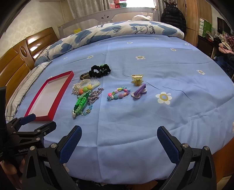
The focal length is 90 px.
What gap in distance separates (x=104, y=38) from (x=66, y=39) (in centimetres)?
47.8

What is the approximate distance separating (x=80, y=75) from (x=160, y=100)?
368 mm

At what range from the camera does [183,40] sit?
64.7 cm

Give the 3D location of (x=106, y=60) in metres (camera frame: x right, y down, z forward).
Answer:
(-0.068, -0.218, 0.452)

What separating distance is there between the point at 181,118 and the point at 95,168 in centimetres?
22.9

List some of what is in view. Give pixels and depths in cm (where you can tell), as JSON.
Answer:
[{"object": "purple hair clip", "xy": [139, 93], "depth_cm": 24.5}, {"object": "coloured bead bracelet", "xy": [118, 94]}]

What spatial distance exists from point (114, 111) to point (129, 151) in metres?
0.107

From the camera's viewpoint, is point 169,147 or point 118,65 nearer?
point 169,147

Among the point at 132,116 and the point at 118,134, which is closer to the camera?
the point at 118,134

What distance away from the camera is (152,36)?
0.726 meters

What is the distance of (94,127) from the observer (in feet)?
0.664

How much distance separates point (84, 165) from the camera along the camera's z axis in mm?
146

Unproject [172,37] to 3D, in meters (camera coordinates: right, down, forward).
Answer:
(0.653, -0.774, 0.745)

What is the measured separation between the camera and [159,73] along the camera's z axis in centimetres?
31.5

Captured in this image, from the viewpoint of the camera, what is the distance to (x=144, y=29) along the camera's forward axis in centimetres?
71.8

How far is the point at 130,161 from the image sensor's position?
0.145 meters

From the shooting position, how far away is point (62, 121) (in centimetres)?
23.0

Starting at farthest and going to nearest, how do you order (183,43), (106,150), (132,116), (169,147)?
(183,43) > (132,116) > (106,150) > (169,147)
